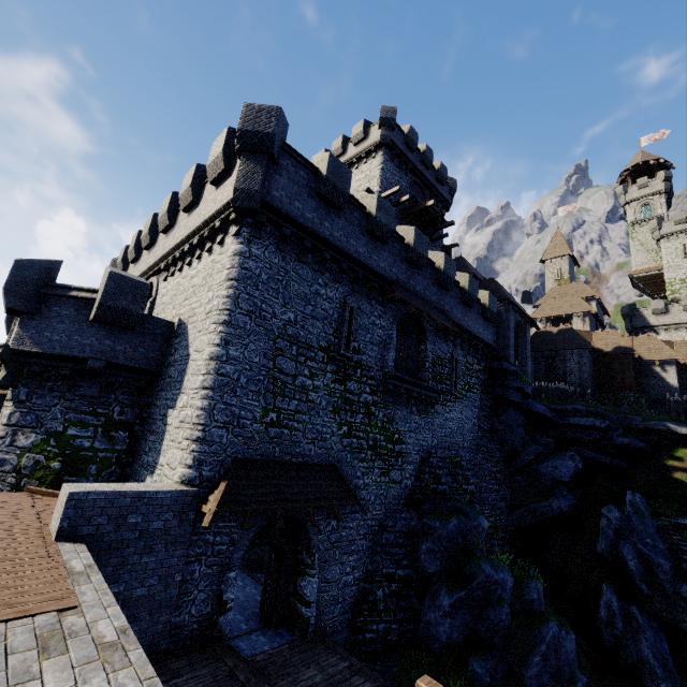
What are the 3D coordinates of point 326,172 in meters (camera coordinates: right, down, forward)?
(-0.65, -6.65, 13.35)

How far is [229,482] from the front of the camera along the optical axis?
9.95 m

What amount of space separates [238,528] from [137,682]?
685 centimetres

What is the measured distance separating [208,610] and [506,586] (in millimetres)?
11631

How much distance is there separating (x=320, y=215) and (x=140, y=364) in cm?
897

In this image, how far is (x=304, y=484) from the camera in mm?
11789

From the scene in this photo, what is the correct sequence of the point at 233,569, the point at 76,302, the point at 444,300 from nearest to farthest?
the point at 233,569
the point at 76,302
the point at 444,300

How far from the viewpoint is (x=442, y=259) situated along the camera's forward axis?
1950cm

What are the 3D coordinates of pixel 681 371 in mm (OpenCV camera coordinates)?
(33815, 2849, 34406)

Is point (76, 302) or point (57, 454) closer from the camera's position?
point (57, 454)

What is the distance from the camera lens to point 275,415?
11734 mm

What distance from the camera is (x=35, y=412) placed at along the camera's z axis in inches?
472

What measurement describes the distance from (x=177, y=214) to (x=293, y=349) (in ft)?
34.4

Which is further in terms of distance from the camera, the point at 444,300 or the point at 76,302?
the point at 444,300

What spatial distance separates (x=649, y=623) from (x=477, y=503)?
27.5 ft

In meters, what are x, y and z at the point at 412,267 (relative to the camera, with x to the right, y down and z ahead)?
(3.62, -3.96, 17.97)

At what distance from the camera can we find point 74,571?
628 cm

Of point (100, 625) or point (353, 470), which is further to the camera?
point (353, 470)

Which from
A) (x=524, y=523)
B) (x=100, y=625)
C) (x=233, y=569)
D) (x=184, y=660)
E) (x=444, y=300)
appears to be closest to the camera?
(x=100, y=625)

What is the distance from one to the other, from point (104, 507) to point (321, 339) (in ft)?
27.1

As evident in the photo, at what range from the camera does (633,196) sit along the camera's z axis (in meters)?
58.4

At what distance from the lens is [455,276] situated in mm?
22172

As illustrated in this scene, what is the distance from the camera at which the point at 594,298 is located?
4162 cm
